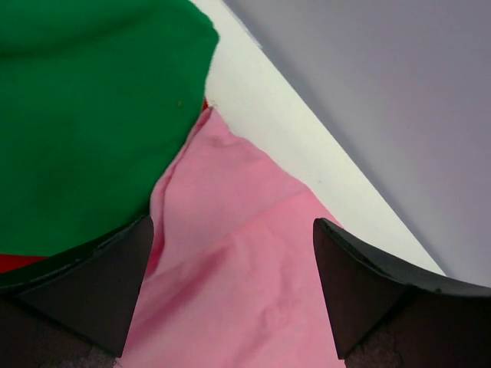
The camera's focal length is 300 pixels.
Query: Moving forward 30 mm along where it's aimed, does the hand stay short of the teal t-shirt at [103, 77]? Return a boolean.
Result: true
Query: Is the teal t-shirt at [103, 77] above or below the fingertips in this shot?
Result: In the shot, the teal t-shirt at [103, 77] is above the fingertips.
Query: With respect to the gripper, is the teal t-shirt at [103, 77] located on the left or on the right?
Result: Confirmed: left.
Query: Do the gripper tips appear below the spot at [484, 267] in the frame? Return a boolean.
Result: False.
